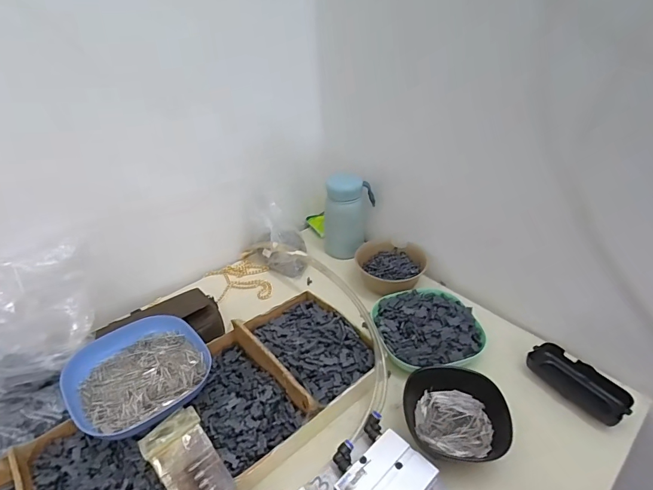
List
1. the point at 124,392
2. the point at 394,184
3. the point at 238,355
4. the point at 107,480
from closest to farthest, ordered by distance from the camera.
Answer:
the point at 107,480 < the point at 124,392 < the point at 238,355 < the point at 394,184

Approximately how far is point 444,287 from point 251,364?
33.2 centimetres

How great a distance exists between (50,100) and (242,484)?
0.798m

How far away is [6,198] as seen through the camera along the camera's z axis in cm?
74.5

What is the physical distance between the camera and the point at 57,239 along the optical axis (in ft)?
2.628

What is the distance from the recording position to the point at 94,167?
815 millimetres

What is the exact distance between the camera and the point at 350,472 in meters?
0.375

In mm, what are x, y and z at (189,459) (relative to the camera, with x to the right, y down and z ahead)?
(-127, 200, 363)

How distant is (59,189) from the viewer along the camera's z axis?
31.28 inches

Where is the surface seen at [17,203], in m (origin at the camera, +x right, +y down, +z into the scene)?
(-0.600, -0.081, 0.758)

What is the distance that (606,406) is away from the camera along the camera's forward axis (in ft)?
1.488

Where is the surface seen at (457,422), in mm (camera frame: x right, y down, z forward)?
(145, 196, 431)

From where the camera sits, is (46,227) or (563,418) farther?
(46,227)

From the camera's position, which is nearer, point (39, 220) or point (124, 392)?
point (124, 392)

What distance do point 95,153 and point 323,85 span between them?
0.506 meters

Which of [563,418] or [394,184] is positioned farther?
[394,184]

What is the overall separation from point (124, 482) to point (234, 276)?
1.169 ft

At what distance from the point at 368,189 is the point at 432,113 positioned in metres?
0.187

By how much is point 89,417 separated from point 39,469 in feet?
0.206

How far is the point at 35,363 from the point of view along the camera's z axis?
0.466 metres

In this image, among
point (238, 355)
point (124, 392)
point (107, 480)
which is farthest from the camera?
point (238, 355)

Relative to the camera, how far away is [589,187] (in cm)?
32.4

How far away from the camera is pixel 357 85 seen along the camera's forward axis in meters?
0.617
